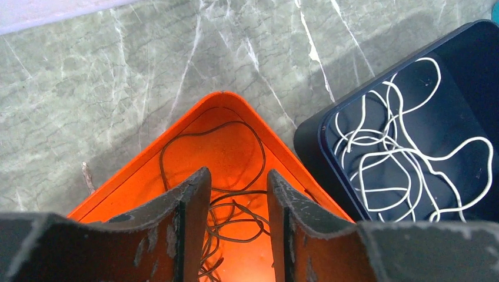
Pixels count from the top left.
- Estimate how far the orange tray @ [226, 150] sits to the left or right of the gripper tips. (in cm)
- Left 1.4 cm
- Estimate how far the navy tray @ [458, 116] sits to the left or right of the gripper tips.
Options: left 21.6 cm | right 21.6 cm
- right 21.6 cm
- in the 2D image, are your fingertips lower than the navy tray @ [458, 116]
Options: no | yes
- yes
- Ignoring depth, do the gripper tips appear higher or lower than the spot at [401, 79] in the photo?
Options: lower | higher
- lower
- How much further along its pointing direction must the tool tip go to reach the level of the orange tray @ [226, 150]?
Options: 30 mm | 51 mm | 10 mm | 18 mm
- 51 mm
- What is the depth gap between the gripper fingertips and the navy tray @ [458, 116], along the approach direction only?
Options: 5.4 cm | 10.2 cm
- 10.2 cm
